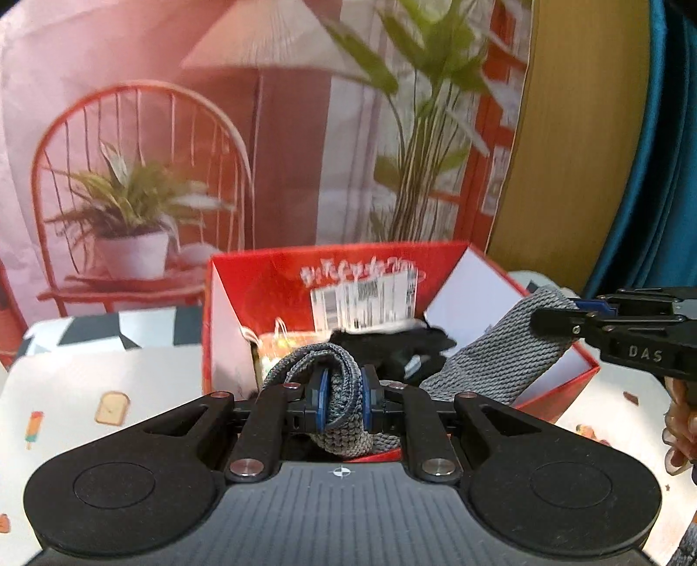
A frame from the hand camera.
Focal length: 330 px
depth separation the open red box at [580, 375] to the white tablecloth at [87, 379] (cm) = 8.5
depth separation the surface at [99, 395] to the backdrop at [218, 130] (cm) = 13.5
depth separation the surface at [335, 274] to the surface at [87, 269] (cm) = 10.5
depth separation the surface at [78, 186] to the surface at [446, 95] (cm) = 9.4
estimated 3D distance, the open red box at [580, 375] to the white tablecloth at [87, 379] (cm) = 49.8
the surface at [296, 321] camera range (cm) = 35.5
